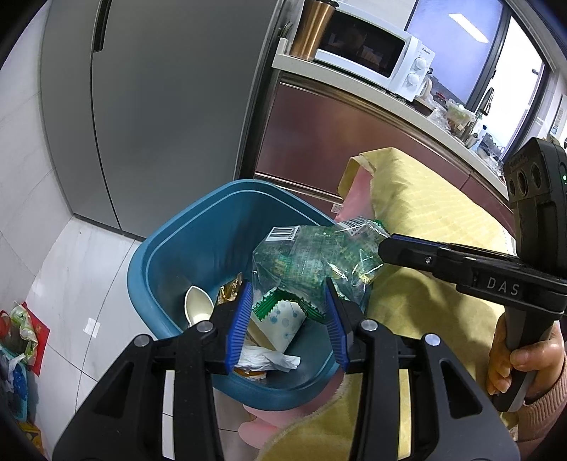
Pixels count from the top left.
depth from camera for the spot at [295, 235]
[inches] Just the number. 5.7
What's the distance from my viewpoint to the spot at [260, 345]? [inches] Just the number. 10.1
How far is the spot at [371, 59] from where the picture was taken? [inches] Just the number. 20.5
For my depth test, please say which of the spot at [390, 221] and the spot at [324, 126] is the farther object. spot at [324, 126]
Compare the spot at [331, 46] with the spot at [454, 107]: which one is closer to the camera? spot at [331, 46]
The spot at [260, 345] is how far from the spot at [331, 46]? [inches] Just the number. 32.0
